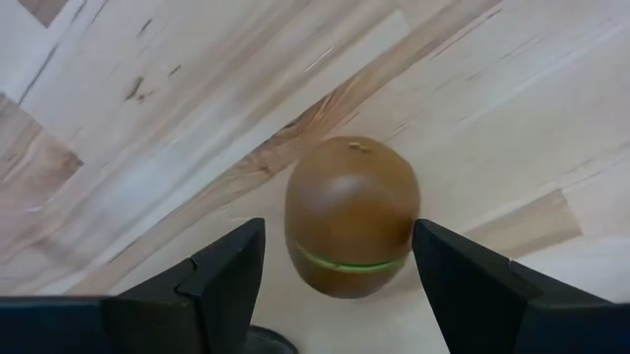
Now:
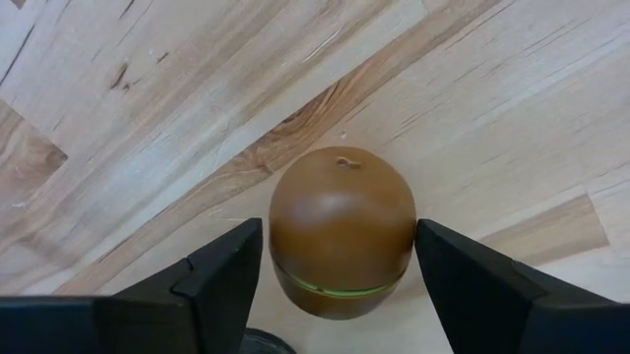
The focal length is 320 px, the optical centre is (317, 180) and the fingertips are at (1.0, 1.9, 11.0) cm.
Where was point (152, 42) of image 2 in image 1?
[165, 57]
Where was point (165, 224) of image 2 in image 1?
[174, 225]
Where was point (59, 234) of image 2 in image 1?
[72, 237]
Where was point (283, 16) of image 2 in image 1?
[283, 33]
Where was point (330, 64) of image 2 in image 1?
[325, 76]
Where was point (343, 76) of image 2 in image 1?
[337, 86]
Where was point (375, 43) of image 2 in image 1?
[365, 57]
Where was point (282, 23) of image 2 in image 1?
[282, 39]
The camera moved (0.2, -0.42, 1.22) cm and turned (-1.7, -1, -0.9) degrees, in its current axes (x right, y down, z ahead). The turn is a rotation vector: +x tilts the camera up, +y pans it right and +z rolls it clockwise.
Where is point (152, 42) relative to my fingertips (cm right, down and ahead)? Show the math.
In image 1: (165, 57)
Lens distortion: small
Without the rotation = (165, 57) rotated by (1.7, 1, 0.9) degrees = (172, 45)
Shift in x = 172 - 152 = 20 px
Pixels from centre = 172 - 317 = -145 px
Depth = (focal length × move right - pixels from centre × move ahead) / shift = (320 × 0.2 - (-145) × 1.22) / 20 = (64 - (-176.9)) / 20 = 240.9 / 20 = 12.0 cm
Right of the camera = (x - centre x) × depth / focal length = (152 - 317) × 12.0 / 320 = -6.2 cm
Down from the camera = (y - centre y) × depth / focal length = (42 - 180) × 12.0 / 320 = -5.2 cm
From the fingertips = (right, down, depth) - fingertips = (-6.2, -5.2, 12.0) - (1.0, 1.9, 11.0) = (-7.2, -7.1, 1.0) cm
Between the fingers? no
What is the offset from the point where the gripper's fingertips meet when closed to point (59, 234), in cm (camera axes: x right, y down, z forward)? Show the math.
In image 1: (72, 237)
Lens distortion: small
Without the rotation = (72, 237) rotated by (1.7, 1, 0.9) degrees = (81, 223)
Shift in x = 81 - 59 = 22 px
Pixels from centre = 81 - 317 = -236 px
Depth = (focal length × move right - pixels from centre × move ahead) / shift = (320 × 0.2 - (-236) × 1.22) / 22 = (64 - (-287.92)) / 22 = 351.92 / 22 = 16.0 cm
Right of the camera ≈ -13.1 cm
Down from the camera ≈ 2.7 cm
From the fingertips = (right, down, depth) - fingertips = (-13.1, 2.7, 16.0) - (1.0, 1.9, 11.0) = (-14.1, 0.8, 5.0) cm
Between the fingers? no
